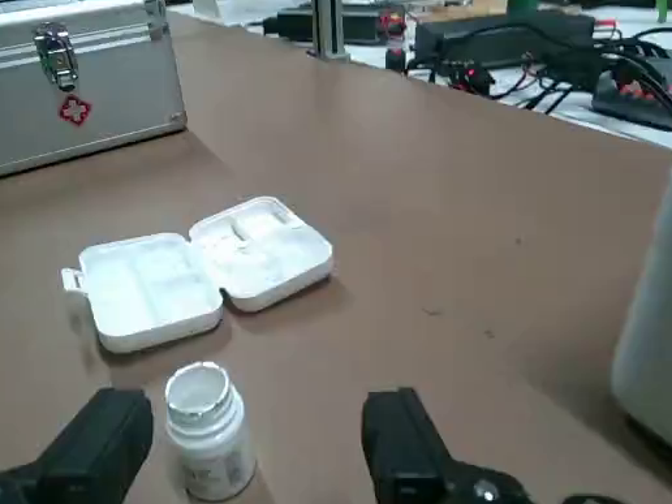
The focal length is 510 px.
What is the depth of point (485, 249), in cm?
35.7
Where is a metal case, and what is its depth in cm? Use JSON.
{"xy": [50, 72], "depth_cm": 51.5}
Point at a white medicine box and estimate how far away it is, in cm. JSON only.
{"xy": [149, 288], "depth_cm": 32.9}
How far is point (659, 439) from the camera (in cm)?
22.2
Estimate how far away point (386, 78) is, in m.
0.744
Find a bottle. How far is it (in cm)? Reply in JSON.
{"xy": [206, 425], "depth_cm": 19.5}
